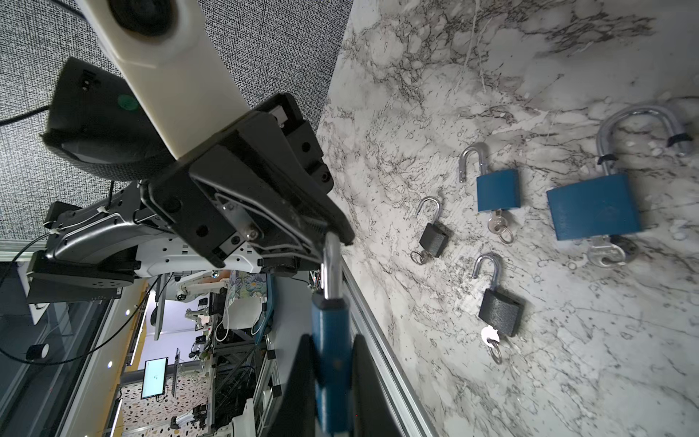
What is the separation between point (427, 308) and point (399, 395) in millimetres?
125

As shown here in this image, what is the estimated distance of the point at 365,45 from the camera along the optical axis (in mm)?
499

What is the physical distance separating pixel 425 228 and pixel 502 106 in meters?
0.152

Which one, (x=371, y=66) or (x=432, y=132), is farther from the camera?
(x=371, y=66)

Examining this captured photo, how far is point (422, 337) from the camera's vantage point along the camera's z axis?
309mm

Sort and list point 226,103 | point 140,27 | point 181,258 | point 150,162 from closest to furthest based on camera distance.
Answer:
1. point 140,27
2. point 226,103
3. point 150,162
4. point 181,258

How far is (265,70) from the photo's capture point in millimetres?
633

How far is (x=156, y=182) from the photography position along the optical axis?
4.59 inches

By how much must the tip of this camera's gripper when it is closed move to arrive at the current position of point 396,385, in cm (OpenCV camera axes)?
(8.0, 17.7, 24.3)

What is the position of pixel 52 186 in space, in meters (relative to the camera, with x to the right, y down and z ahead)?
(-0.680, -0.051, 0.578)

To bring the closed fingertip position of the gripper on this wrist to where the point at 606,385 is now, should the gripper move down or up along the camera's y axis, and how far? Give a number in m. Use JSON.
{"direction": "down", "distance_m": 0.065}

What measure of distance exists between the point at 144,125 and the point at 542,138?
0.318m

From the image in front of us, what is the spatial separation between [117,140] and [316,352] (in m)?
0.183

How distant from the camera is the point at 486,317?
0.769 feet

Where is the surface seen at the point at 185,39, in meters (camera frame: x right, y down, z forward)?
(-0.064, -0.066, 0.101)

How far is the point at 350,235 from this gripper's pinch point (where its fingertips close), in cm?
4.1

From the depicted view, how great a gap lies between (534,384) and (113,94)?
376 mm

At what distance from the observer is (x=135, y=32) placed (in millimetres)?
90

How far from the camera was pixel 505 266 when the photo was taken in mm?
234

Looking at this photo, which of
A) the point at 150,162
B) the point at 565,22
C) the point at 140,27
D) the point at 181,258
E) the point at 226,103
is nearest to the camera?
the point at 140,27

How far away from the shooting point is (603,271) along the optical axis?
17.8 centimetres

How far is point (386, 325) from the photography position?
368mm

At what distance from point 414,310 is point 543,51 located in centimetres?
29.4

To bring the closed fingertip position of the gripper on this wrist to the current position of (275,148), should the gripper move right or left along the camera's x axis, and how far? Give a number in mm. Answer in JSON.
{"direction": "left", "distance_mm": 30}

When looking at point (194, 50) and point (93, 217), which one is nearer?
point (194, 50)

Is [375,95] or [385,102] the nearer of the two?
[385,102]

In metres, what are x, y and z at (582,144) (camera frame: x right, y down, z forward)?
(0.194, -0.049, 0.195)
